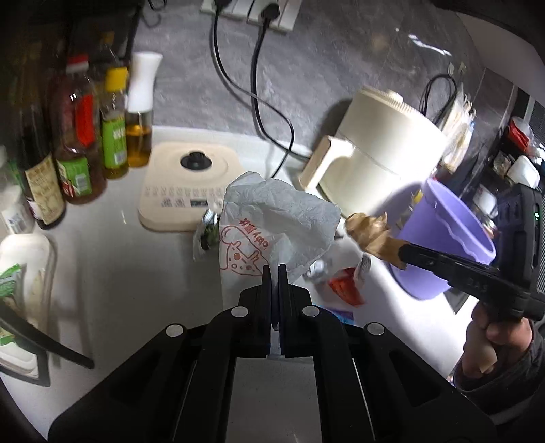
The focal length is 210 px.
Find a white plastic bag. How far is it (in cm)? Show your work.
Location: (271, 223)
Edge pixels: (219, 235), (313, 262)
Span in the image = sqrt((313 - 219)^2 + (262 - 235)^2) = 98 px
True span ≈ 6.5 cm
Depth = focal length * true span / span in the image = 210 * 6.5 / 98 = 13.9 cm
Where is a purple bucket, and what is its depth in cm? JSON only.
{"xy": [441, 223], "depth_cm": 22.9}
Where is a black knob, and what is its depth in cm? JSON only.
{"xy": [196, 160], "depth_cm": 34.0}
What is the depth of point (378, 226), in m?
0.21
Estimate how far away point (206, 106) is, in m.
0.36
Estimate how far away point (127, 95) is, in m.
0.23
